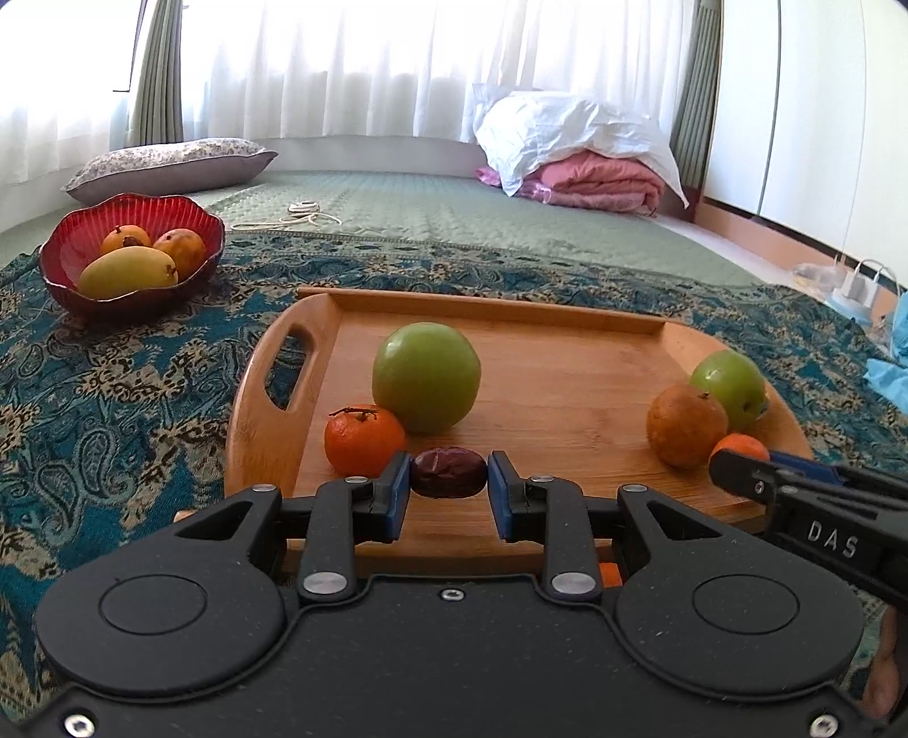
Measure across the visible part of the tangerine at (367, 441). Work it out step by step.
Actual size ~ 3.8 cm
Edge pixels: (324, 441), (404, 441)
Size in pixels = 404 - 324 = 80 px
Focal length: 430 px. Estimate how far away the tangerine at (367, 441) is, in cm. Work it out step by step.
Distance = focal length * actual size / size in pixels = 430 * 3.8 / 80 = 20.4 cm
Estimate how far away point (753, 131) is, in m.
1.08
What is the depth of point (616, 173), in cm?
120.9
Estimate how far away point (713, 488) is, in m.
0.21
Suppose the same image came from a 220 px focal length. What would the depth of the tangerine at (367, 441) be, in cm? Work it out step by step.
Distance = focal length * actual size / size in pixels = 220 * 3.8 / 80 = 10.4 cm
